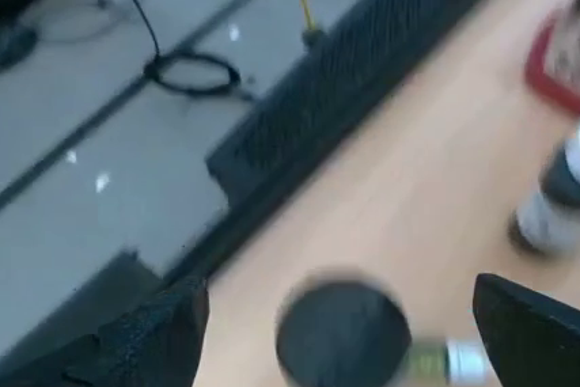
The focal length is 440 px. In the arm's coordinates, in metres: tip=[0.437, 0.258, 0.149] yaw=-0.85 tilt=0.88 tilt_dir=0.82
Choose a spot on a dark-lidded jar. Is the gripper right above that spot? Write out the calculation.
Dark-lidded jar: pixel (341, 342)
Spot straight below the gripper: (342, 330)
Gap right in the picture ≈ 0.000 m
Gap up in the picture ≈ -0.005 m
Picture right, in the arm's axes = (cos(yaw), sin(yaw)) = (cos(-0.85), sin(-0.85)) = (0.660, -0.751)
Picture up, in the arm's axes = (-sin(yaw), cos(yaw)) = (0.751, 0.660)
Move = gap right · picture right + gap up · picture up = 0.000 · (0.660, -0.751) + (-0.005) · (0.751, 0.660) = (-0.004, -0.003) m
Goal = tip + move = (0.437, 0.258) + (-0.004, -0.003) = (0.433, 0.255) m
Distance to move = √((-0.004)² + (-0.003)²) = 0.005 m
Lined up (within 0.02 m)? 0.005 < 0.02, so yes
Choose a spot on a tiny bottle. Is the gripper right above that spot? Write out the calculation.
Tiny bottle: pixel (457, 363)
Spot straight below the gripper: (342, 330)
Gap right in the picture ≈ 0.054 m
Gap up in the picture ≈ 0.006 m, ignoring height (the point only appears below the landing spot because of the viewpoint)
Picture right, in the arm's axes = (cos(yaw), sin(yaw)) = (cos(-0.85), sin(-0.85)) = (0.660, -0.751)
Picture up, in the arm's axes = (-sin(yaw), cos(yaw)) = (0.751, 0.660)
Move = gap right · picture right + gap up · picture up = 0.054 · (0.660, -0.751) + 0.006 · (0.751, 0.660) = (0.040, -0.037) m
Goal = tip + move = (0.437, 0.258) + (0.040, -0.037) = (0.477, 0.221) m
Distance to move = √(0.040² + (-0.037)²) = 0.054 m
Lined up (within 0.02 m)? 0.054 ≥ 0.02, so no
